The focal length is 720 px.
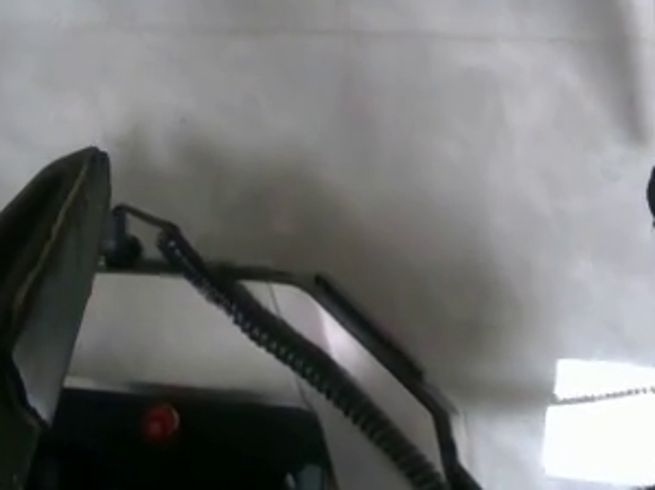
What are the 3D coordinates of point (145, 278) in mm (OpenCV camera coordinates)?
(-140, 26, 561)

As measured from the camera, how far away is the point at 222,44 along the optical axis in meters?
0.787

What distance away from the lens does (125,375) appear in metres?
0.564

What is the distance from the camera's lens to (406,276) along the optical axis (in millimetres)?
776

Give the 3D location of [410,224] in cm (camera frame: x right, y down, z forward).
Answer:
(8.9, -2.3, 76.8)

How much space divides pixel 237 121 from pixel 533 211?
0.332 m

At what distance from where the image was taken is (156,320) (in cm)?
55.9

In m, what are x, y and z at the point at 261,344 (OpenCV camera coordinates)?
(-0.048, 0.073, 0.537)

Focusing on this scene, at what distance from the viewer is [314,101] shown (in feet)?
2.535

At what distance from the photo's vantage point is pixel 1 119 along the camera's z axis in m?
0.845

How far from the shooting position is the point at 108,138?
0.812 m

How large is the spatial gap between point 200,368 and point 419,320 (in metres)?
0.297

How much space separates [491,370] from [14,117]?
0.618 m

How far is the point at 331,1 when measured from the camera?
760 mm

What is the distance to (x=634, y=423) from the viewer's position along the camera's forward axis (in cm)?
75.2

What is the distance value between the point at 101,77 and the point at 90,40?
46mm

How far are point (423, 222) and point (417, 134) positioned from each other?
9.3 cm

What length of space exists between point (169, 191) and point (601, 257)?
0.470m
